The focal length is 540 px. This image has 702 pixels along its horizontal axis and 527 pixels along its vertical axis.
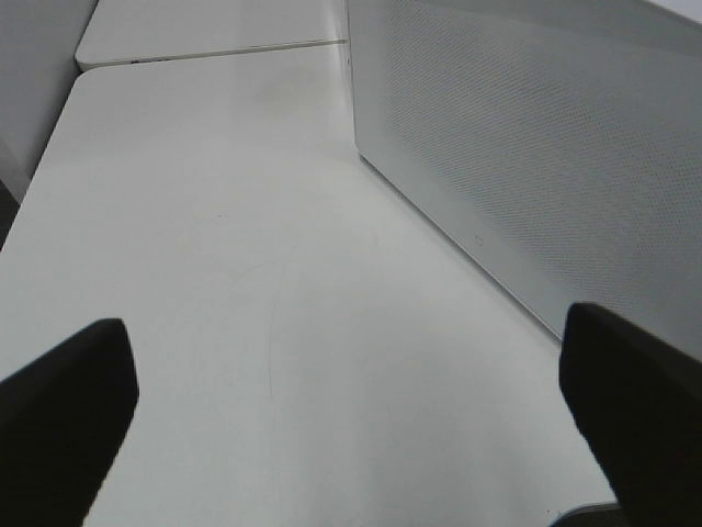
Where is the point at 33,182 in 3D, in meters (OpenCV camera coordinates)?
(-0.329, -0.059, 0.570)

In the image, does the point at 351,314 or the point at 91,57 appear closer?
the point at 351,314

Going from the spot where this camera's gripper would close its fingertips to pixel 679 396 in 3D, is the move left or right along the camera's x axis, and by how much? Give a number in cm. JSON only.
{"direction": "right", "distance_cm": 5.1}

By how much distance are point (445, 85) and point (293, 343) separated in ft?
0.720

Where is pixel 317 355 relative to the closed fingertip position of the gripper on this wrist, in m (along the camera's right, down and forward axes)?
(-0.024, 0.055, 0.285)

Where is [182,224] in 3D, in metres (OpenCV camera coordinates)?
(-0.156, -0.014, 0.510)

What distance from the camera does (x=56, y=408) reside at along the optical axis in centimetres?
9.2

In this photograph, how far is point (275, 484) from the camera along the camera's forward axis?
0.346 m

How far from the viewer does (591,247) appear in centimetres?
32.5

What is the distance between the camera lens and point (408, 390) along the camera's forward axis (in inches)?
15.02

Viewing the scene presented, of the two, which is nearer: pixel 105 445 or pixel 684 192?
pixel 105 445

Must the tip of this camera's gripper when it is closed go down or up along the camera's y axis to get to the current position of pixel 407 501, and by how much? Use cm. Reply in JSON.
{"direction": "down", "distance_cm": 12.8}

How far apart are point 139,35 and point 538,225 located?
643 mm

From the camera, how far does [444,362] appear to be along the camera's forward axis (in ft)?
1.290

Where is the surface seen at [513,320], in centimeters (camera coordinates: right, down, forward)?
(12.5, 6.1, 41.2)

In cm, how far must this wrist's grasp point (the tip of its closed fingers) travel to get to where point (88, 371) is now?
5.3

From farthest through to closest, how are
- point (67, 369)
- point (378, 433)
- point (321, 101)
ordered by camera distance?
1. point (321, 101)
2. point (378, 433)
3. point (67, 369)

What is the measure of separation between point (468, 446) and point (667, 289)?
0.154 m

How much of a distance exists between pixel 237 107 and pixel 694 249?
1.631 ft

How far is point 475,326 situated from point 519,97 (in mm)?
174

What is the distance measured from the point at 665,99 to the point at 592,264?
0.380ft

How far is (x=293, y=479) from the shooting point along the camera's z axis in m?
0.348

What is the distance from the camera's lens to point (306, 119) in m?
0.605

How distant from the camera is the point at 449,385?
38.1 cm

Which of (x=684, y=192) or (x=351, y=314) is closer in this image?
(x=684, y=192)

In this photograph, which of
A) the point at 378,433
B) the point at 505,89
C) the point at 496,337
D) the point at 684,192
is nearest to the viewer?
the point at 684,192

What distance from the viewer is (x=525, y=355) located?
39.2 cm
